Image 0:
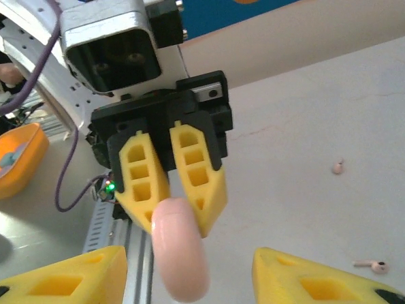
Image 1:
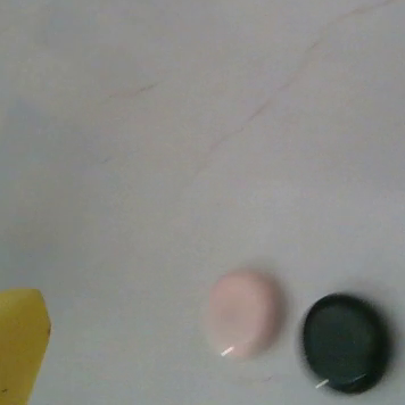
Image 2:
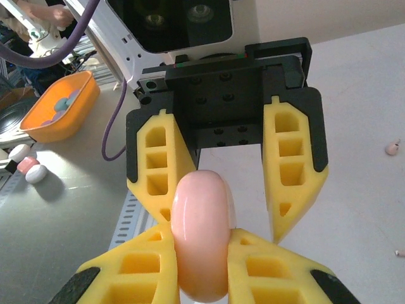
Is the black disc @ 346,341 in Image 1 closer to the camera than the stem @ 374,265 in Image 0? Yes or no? Yes
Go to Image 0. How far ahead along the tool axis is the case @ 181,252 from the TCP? Around 16 mm
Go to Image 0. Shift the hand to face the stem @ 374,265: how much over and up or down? 205 mm right, then 159 mm down
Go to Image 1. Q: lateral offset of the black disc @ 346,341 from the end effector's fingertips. 40 mm right
